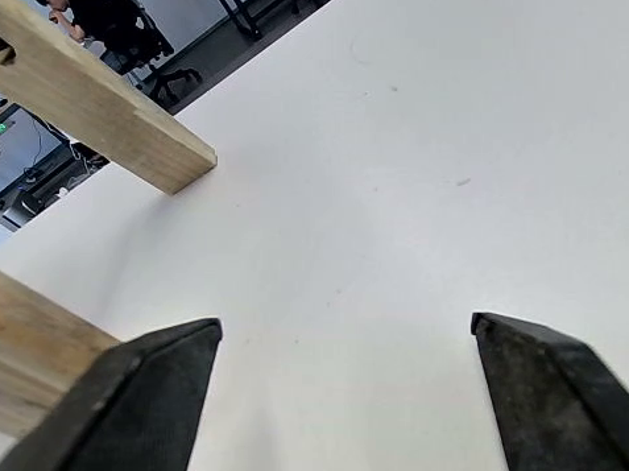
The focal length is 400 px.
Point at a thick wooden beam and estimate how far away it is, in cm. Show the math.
Pixel: (53, 77)
Edges: (34, 113), (83, 49)
Apparent size = √((83 − 34)² + (113 − 49)²) = 81 px
True size ≈ 4.4 cm
Depth = focal length × true size / apparent size = 400 × 4.4 / 81 = 21.7 cm
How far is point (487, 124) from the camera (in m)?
0.163
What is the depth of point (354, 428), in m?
0.114
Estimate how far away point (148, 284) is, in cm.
22.4
